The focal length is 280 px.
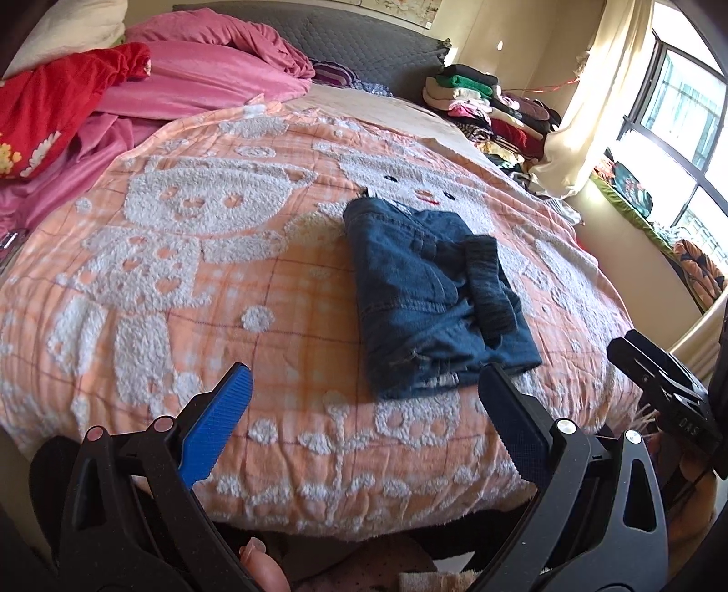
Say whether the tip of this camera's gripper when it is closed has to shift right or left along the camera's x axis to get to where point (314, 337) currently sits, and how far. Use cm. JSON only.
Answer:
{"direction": "left", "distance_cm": 3.6}

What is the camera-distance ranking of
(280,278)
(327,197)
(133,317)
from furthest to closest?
(327,197) → (280,278) → (133,317)

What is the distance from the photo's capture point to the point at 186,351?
0.546ft

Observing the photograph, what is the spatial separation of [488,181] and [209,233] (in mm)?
675

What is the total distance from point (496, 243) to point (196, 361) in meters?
0.27

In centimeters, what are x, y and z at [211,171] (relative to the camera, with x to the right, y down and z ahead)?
(-19.5, -15.3, 30.0)

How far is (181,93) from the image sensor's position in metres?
0.38

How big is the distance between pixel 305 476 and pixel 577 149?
6.989 feet

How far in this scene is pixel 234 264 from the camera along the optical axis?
0.23 metres

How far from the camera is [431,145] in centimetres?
73.1

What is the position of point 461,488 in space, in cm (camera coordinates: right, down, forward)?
(8.3, 16.7, 18.3)

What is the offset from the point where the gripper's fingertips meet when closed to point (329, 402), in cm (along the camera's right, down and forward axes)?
(-2.3, 4.2, 5.0)

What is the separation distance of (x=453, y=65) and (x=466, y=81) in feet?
0.51

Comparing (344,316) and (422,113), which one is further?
(422,113)

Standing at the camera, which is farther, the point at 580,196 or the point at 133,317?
the point at 580,196

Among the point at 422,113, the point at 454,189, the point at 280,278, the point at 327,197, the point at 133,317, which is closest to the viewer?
the point at 133,317

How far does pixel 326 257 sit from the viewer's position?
0.27m

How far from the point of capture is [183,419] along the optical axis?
6.6cm

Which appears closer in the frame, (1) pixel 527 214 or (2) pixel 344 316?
(2) pixel 344 316

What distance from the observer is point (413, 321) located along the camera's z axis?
0.606 ft

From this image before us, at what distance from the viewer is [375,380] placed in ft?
0.58

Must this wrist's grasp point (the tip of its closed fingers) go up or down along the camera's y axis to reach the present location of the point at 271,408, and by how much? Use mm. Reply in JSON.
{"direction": "down", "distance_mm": 43}

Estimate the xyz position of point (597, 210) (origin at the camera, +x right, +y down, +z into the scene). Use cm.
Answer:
(157.1, -53.6, 133.3)

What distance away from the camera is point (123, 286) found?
17.1cm

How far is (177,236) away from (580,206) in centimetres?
213.2

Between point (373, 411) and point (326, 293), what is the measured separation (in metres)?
0.10

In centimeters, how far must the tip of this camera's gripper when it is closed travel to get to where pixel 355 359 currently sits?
7.5
